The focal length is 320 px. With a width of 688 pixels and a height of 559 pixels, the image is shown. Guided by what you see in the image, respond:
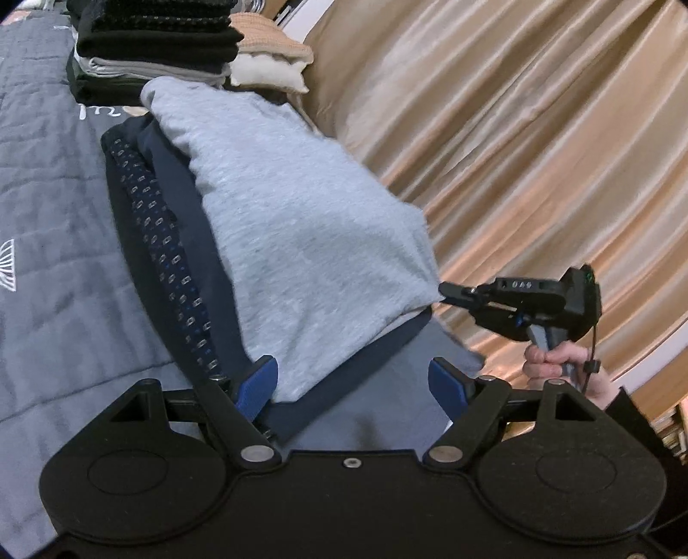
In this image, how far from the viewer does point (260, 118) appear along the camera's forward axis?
27.0 centimetres

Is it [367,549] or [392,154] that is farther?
[392,154]

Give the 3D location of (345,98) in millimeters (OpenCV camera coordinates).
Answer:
(-28, -733, 1132)

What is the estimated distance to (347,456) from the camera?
0.061m

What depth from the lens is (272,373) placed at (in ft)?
0.422

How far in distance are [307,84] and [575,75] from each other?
109.4 centimetres

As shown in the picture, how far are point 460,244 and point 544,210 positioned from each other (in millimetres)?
299

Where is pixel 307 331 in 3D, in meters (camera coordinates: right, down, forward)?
(-0.030, 0.033, 0.210)

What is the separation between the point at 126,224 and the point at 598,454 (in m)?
0.300

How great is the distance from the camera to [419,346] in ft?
1.186

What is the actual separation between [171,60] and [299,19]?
130.8 centimetres

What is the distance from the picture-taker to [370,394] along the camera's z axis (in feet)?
0.875

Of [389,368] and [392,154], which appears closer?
[389,368]

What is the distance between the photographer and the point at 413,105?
1.001 m

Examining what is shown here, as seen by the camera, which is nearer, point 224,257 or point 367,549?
point 367,549

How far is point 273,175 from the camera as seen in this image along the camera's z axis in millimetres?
211

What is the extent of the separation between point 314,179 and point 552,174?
2.890 feet

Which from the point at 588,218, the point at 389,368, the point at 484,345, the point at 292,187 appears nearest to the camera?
the point at 292,187

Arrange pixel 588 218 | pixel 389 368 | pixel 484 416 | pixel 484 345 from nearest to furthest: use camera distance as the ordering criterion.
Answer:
pixel 484 416 → pixel 389 368 → pixel 588 218 → pixel 484 345

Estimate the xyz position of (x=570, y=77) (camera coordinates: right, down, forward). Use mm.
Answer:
(667, -625, 652)

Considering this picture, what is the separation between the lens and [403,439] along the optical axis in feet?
0.842

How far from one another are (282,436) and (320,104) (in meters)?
1.331

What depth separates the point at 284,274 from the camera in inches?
7.87
